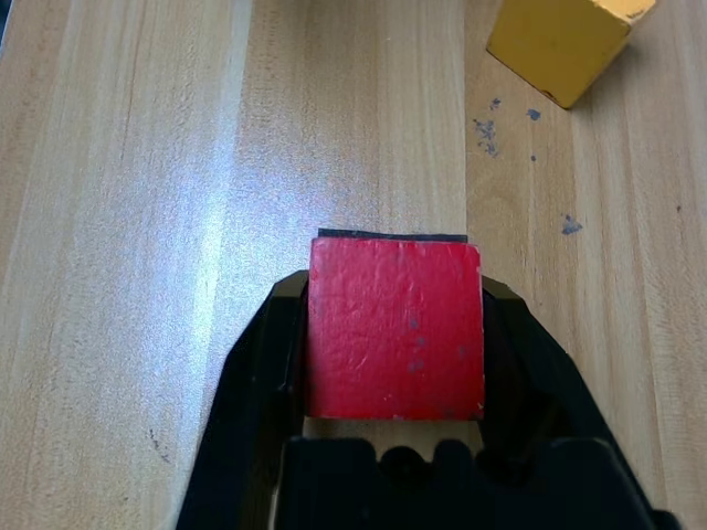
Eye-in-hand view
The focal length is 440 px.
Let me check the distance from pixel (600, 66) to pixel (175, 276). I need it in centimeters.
Somewhere around 14.9 centimeters.
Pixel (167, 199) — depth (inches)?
I'd estimate 5.8 inches.
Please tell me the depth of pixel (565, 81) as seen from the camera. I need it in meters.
Maybe 0.144 meters.
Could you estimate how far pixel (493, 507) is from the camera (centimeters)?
Looks like 5.3 centimeters.
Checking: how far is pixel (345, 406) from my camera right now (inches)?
Around 3.7 inches.
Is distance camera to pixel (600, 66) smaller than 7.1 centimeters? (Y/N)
N
